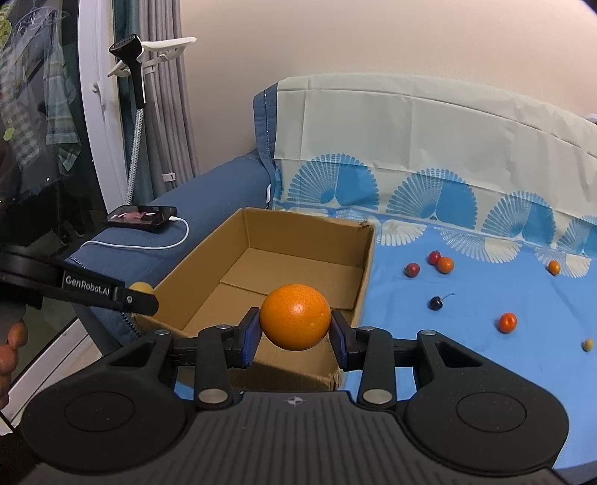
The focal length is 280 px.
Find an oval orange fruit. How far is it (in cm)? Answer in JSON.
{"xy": [295, 317], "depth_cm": 12.0}
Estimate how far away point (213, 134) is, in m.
1.095
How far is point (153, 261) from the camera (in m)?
0.437
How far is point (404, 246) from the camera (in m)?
0.668
